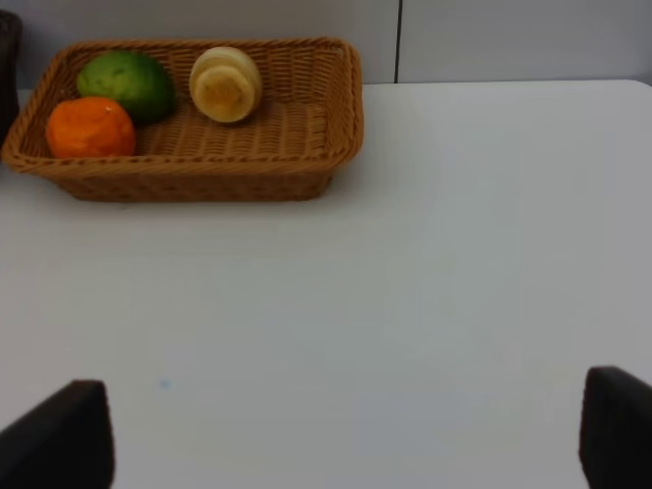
How far do you reckon point x=183, y=452 is from point x=137, y=267 (inches)?
6.7 inches
What's the as-the-crow-flies distance from point x=408, y=359 to point x=335, y=351 (inches)?
2.0 inches
Give me the range from the camera to point x=595, y=44. Use inches.
25.6 inches
how far away is point x=319, y=351 from the camera in this shot
Use inches.
17.5 inches
